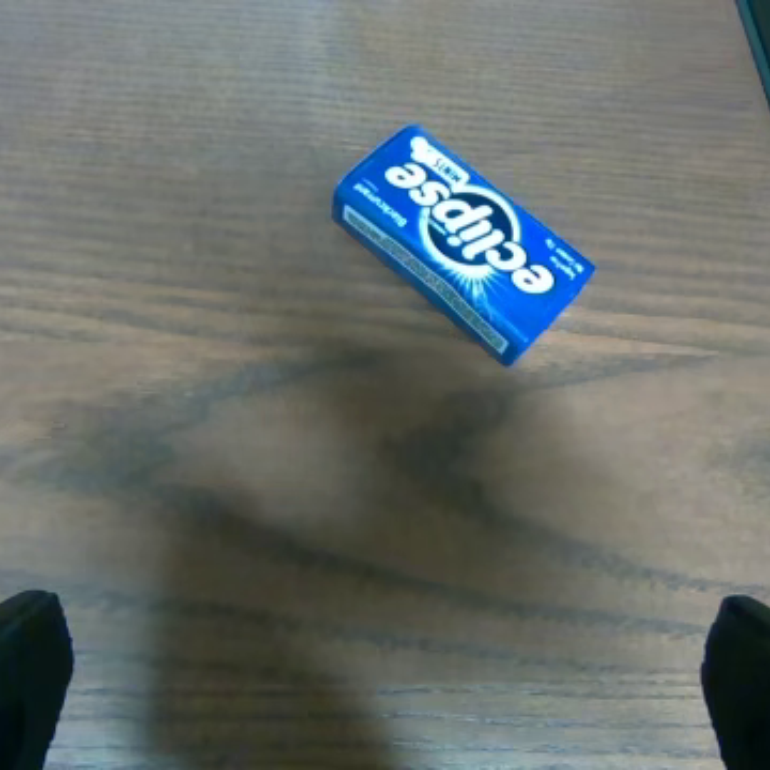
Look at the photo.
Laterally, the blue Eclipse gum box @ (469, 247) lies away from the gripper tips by 2.7 centimetres right.
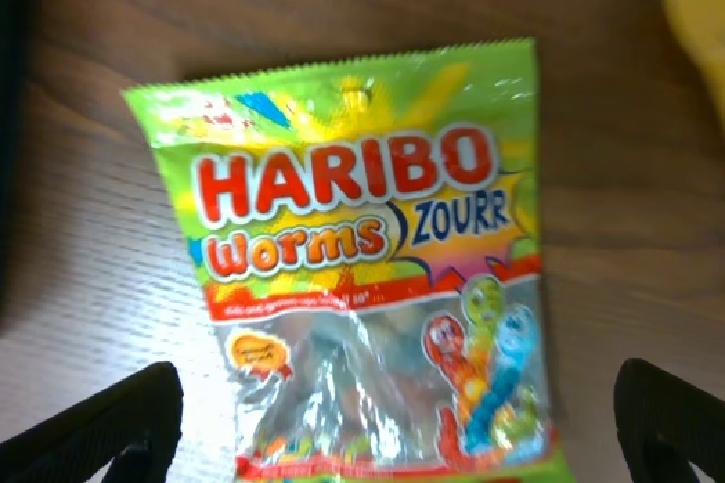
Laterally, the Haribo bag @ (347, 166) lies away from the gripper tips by 1.6 centimetres left.
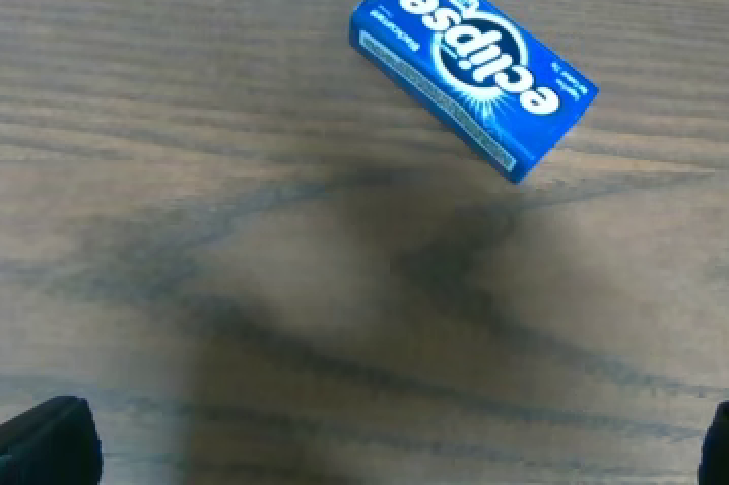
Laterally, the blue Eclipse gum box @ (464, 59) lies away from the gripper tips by 2.2 centimetres right.
